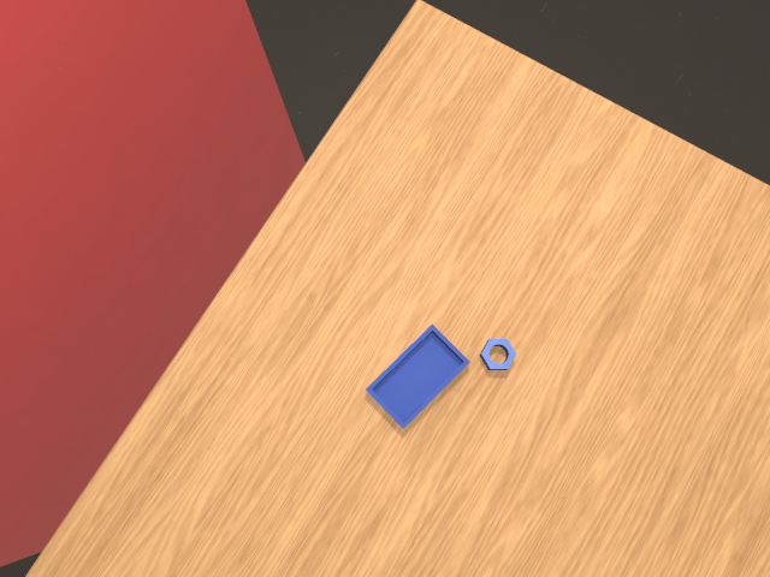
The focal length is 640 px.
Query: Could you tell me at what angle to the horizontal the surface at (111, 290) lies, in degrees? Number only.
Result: 90
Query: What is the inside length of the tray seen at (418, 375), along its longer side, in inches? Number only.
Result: 3
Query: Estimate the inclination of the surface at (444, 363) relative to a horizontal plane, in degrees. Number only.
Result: 0
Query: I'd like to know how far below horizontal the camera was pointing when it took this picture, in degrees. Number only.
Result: 78
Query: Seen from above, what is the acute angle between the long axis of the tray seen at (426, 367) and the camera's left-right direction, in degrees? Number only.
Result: 44
